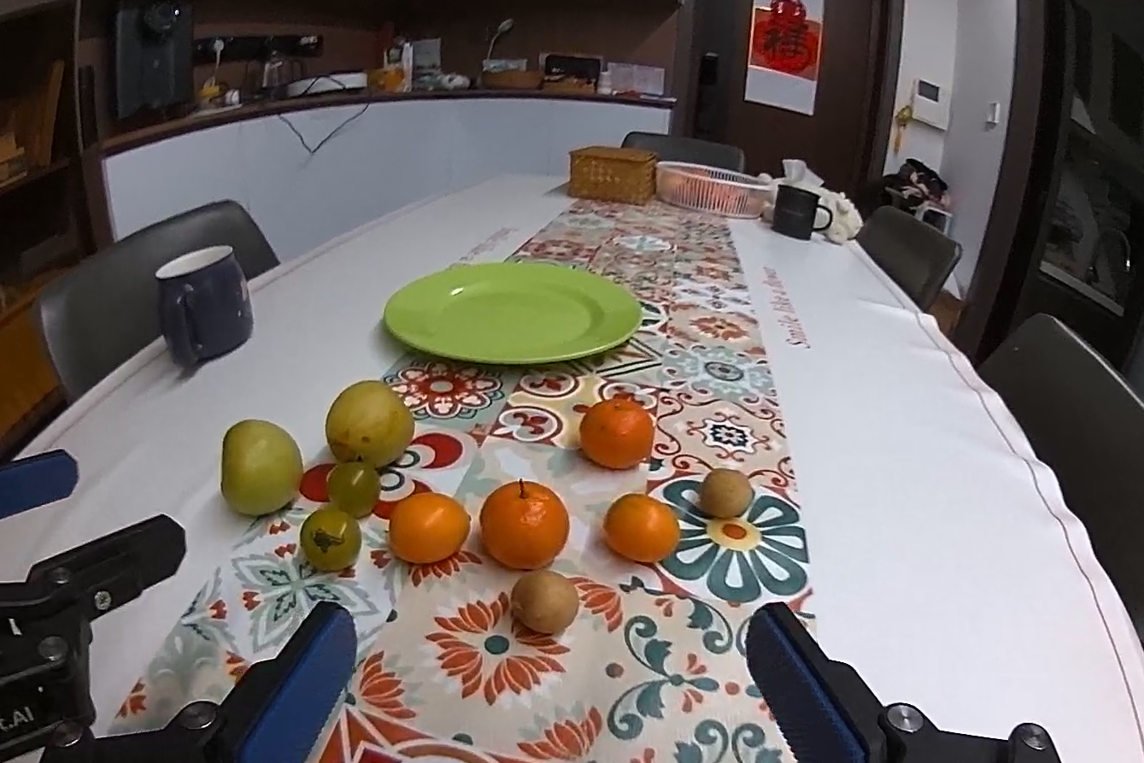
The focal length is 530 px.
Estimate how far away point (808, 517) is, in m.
0.272
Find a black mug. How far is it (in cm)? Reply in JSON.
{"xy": [794, 208], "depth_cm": 83.1}
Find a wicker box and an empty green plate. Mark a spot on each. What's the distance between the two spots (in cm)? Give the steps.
Wicker box: at (613, 173), depth ~ 90.6 cm
Empty green plate: at (511, 312), depth ~ 45.5 cm
Difference in the image plane ~ 44.3 cm
Depth difference = 90.6 - 45.5 = 45.1 cm
Distance = sqrt(difference in the image plane**2 + depth difference**2) = sqrt(44.3**2 + 45.1**2) = 63.2 cm
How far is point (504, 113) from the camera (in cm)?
176.3
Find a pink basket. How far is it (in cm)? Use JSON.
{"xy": [709, 184], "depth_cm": 89.2}
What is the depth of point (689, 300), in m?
0.519
